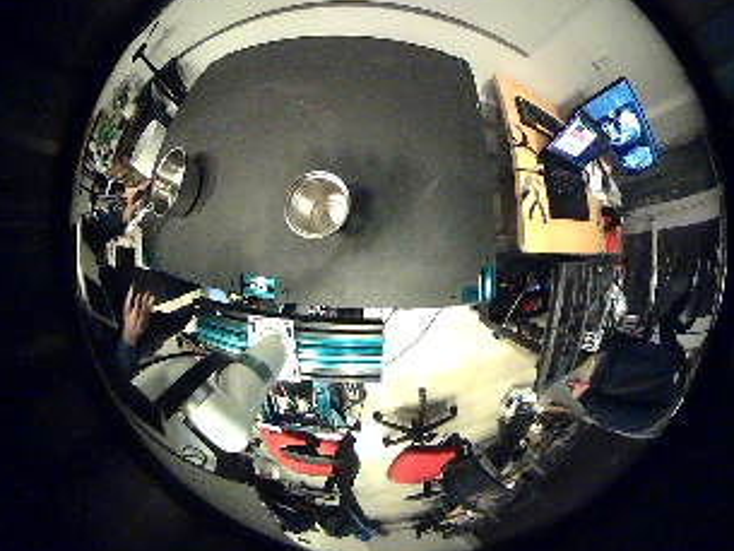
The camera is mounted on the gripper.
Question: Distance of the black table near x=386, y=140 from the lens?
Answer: 35.1 centimeters.

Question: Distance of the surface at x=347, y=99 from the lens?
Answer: 33.4 centimeters.

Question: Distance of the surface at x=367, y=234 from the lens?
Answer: 37.6 centimeters.

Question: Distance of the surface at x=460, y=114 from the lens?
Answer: 33.8 centimeters.

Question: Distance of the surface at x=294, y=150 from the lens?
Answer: 35.0 centimeters.

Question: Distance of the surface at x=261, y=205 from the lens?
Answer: 36.6 centimeters.

